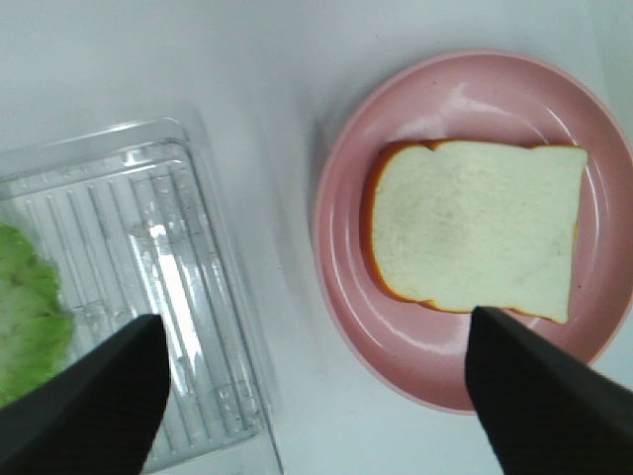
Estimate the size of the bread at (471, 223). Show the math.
Actual span ≈ 13.0 cm
Edge pixels: (361, 213), (574, 234)
Apparent span = √((574 − 361)² + (234 − 213)²) = 214 px
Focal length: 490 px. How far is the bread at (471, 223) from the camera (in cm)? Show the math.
Distance from the camera = focal length × actual span ÷ apparent span = 490 × 13.0 ÷ 214 = 29.8 cm
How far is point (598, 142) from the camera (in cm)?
29.7
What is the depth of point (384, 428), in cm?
31.2
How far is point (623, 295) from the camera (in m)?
0.31
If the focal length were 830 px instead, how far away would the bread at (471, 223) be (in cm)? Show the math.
Distance from the camera = focal length × actual span ÷ apparent span = 830 × 13.0 ÷ 214 = 50.4 cm
